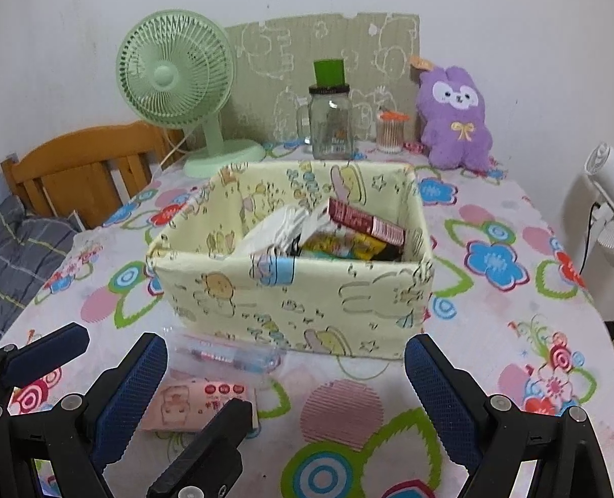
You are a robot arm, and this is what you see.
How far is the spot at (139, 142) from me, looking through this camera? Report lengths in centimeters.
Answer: 69.1
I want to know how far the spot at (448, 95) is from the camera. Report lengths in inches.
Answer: 18.6
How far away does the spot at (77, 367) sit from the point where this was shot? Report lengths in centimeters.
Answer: 23.0
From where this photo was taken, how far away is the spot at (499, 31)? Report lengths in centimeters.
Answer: 43.1
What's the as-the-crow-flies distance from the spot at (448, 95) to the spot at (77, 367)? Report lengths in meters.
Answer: 0.668
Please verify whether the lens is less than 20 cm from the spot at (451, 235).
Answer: No
